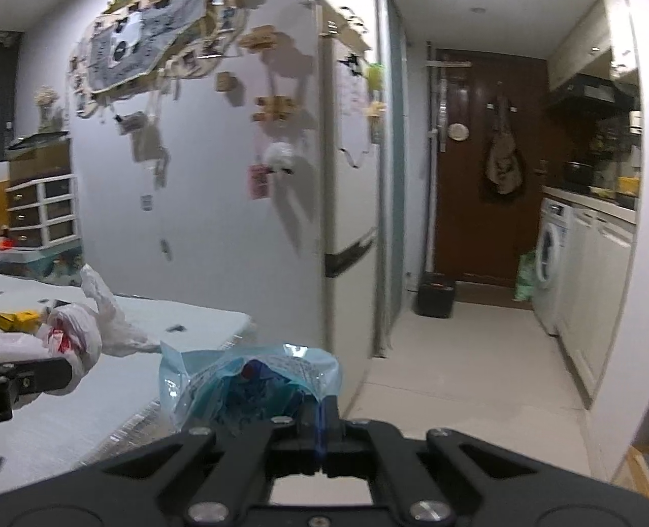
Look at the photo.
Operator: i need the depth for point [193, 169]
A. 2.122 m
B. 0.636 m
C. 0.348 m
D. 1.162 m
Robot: D
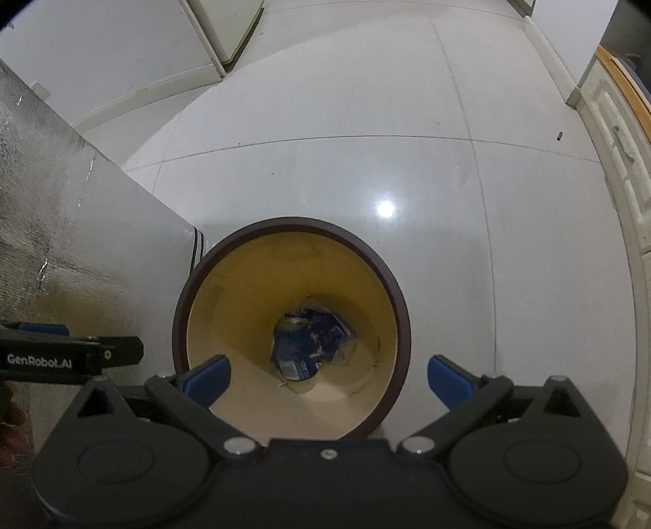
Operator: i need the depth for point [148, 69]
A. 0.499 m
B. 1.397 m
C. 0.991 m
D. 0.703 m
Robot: D
